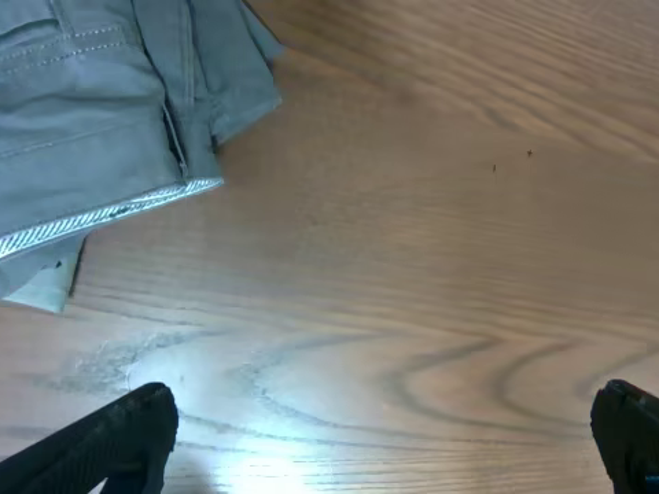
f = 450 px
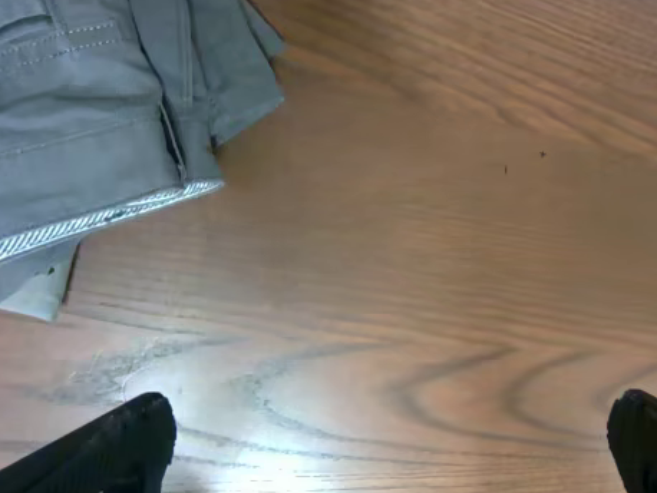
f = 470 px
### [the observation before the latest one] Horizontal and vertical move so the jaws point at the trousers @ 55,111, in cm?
16.6 to the left; 3.6 up

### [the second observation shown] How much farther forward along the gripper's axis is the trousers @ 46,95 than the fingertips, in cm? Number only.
16.3

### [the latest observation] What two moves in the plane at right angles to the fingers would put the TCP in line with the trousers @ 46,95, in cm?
16.8 to the left; 4.2 up

